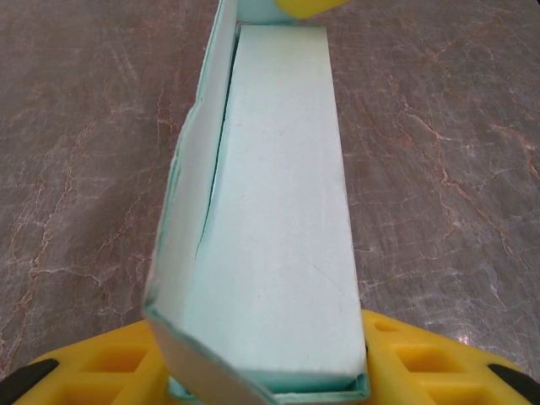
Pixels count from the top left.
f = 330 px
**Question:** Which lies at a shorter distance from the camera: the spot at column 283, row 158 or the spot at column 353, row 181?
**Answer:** spot at column 283, row 158

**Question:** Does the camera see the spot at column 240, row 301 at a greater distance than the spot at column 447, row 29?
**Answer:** No.

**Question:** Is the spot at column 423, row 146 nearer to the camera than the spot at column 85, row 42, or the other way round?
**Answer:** spot at column 423, row 146

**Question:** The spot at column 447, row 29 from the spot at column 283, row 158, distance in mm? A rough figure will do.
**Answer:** 374

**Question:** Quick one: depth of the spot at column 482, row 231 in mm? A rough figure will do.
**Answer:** 204

